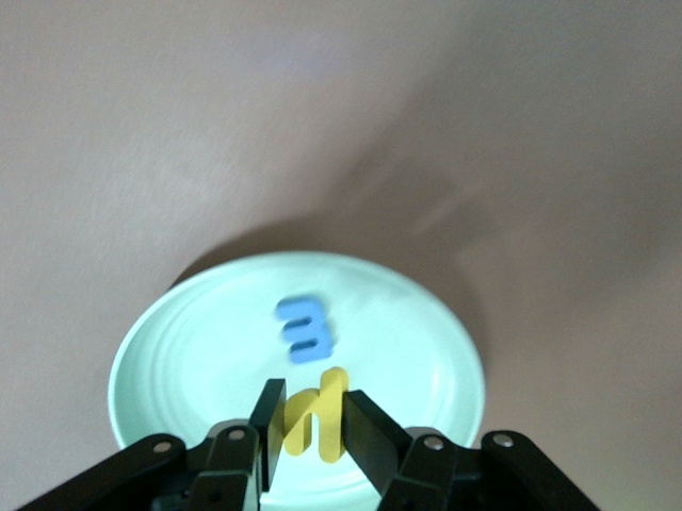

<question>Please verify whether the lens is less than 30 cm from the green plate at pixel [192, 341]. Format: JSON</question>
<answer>{"result": true}</answer>
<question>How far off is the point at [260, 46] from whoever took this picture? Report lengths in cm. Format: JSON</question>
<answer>{"result_cm": 17.3}</answer>
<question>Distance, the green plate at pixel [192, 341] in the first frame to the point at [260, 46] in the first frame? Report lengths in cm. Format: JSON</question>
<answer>{"result_cm": 15.2}</answer>
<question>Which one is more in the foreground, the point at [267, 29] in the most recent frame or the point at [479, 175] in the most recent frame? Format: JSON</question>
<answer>{"result": "point at [267, 29] in the most recent frame"}</answer>
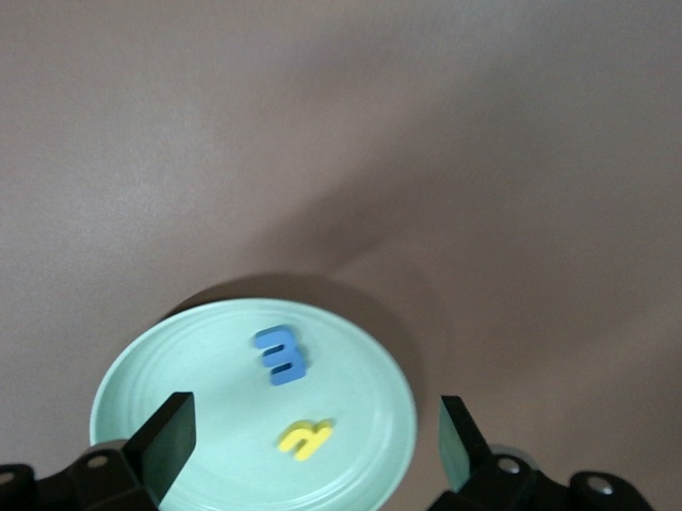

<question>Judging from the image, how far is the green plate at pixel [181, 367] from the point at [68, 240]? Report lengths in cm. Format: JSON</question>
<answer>{"result_cm": 10.1}</answer>
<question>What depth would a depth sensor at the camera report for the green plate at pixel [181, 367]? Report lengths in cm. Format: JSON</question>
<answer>{"result_cm": 26.2}</answer>
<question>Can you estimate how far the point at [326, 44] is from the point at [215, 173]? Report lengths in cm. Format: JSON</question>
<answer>{"result_cm": 9.2}</answer>
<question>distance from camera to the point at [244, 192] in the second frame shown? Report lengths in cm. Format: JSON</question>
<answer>{"result_cm": 23.6}</answer>
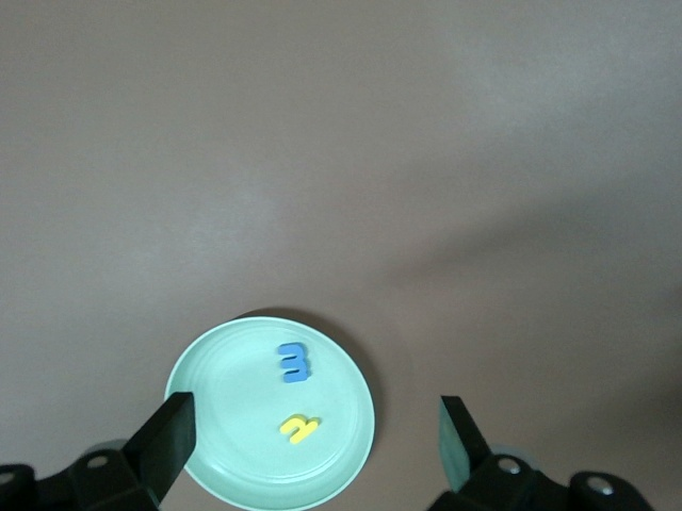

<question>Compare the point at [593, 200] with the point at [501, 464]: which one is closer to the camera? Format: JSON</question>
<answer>{"result": "point at [501, 464]"}</answer>
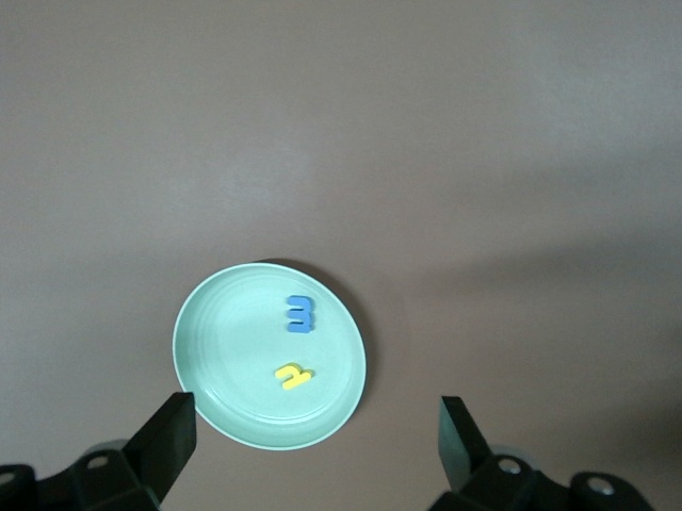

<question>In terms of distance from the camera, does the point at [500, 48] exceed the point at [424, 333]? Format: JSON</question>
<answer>{"result": false}</answer>
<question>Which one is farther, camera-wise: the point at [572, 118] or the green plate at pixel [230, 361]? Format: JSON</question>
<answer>{"result": "green plate at pixel [230, 361]"}</answer>
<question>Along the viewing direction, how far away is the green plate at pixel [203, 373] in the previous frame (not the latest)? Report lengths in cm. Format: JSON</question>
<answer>{"result_cm": 40.4}</answer>
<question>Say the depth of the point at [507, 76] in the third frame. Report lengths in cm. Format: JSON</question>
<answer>{"result_cm": 35.3}</answer>
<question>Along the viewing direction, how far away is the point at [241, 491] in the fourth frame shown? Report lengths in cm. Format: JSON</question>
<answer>{"result_cm": 47.6}</answer>
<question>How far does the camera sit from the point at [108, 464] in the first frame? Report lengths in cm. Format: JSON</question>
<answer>{"result_cm": 10.2}</answer>
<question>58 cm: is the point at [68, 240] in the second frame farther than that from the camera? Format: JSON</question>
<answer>{"result": false}</answer>
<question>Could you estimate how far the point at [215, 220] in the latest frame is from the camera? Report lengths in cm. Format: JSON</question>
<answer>{"result_cm": 41.9}</answer>
